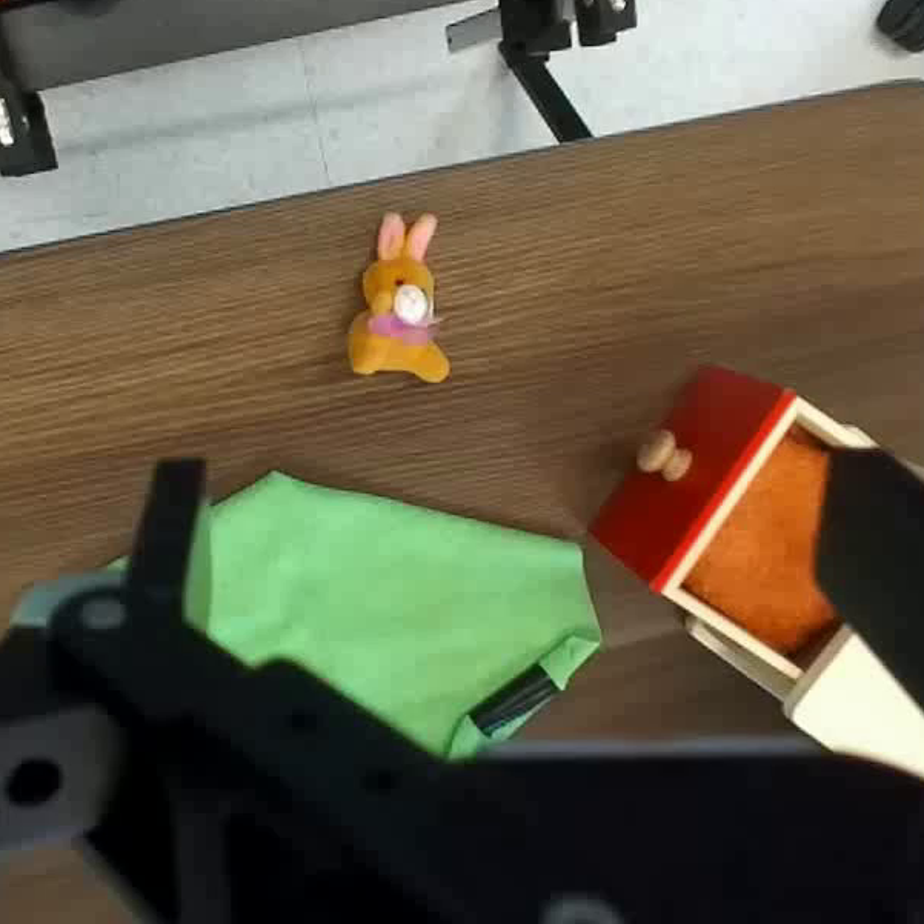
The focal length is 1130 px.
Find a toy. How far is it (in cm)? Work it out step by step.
Location: (394, 329)
Edges: (385, 216), (400, 371)
Size in pixels = sqrt((400 - 385)^2 + (371 - 216)^2) = 156 px
Real size: about 7.6 cm
Depth = focal length * real size / size in pixels = 1130 * 7.6 / 156 = 55.1 cm
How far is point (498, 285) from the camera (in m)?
0.57
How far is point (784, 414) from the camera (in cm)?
50.7
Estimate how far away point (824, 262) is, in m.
0.59
